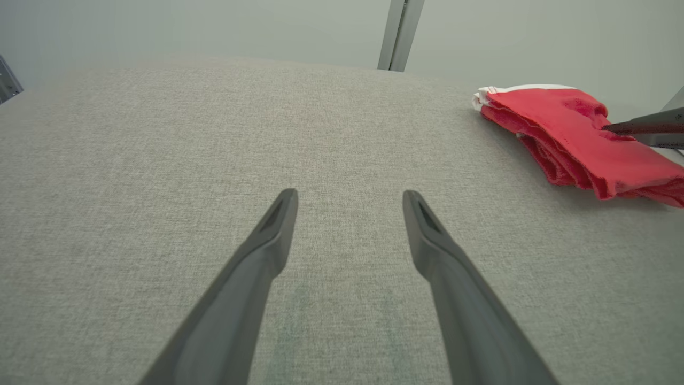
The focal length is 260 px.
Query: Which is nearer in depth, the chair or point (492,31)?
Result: Not in this picture.
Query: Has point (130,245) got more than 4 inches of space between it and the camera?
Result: Yep.
